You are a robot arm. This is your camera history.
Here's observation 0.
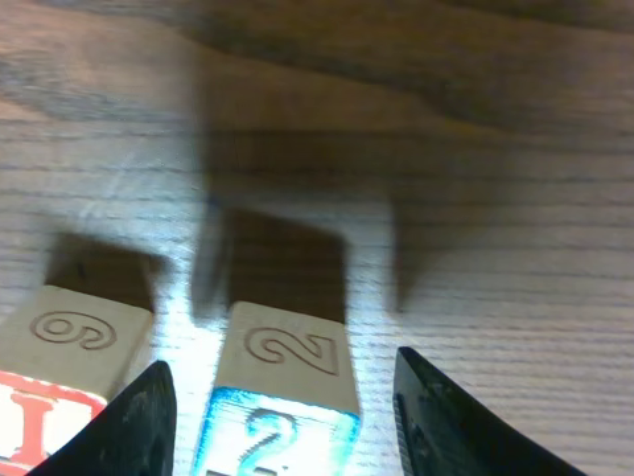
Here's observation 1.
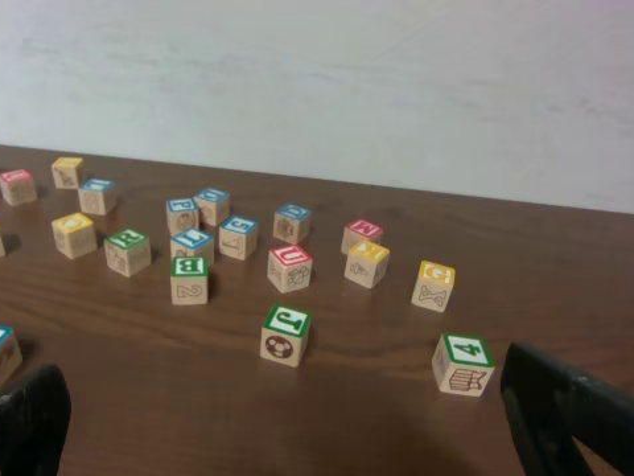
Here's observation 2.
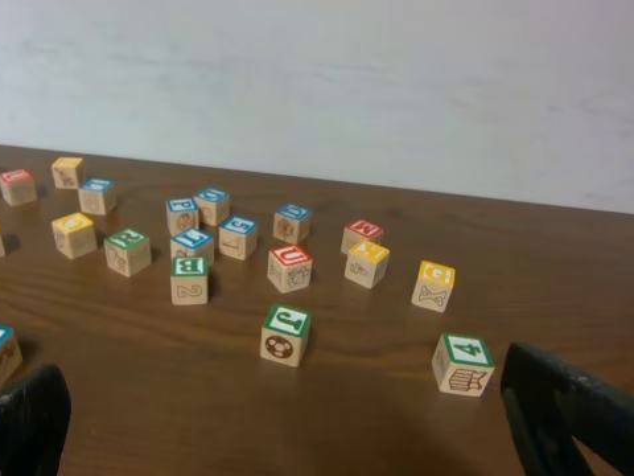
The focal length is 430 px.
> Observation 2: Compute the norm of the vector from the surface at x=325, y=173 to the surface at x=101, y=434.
roughly 454 mm
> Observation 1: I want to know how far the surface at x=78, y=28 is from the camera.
roughly 527 mm
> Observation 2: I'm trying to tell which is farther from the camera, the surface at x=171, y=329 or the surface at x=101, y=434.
the surface at x=171, y=329
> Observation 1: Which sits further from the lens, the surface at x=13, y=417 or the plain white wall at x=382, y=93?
the plain white wall at x=382, y=93
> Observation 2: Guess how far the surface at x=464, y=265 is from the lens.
roughly 476 mm
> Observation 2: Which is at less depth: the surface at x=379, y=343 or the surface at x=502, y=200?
the surface at x=379, y=343
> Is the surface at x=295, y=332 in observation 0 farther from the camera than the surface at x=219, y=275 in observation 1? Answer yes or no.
no
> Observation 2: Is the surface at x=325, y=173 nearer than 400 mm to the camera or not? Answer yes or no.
no
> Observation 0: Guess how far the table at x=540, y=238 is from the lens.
roughly 103 mm
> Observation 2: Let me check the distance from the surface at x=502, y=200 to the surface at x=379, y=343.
roughly 379 mm
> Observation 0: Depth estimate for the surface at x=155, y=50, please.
roughly 83 mm
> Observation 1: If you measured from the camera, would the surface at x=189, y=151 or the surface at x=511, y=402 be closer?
the surface at x=511, y=402
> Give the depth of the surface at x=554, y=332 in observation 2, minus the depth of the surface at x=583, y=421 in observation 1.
324 mm
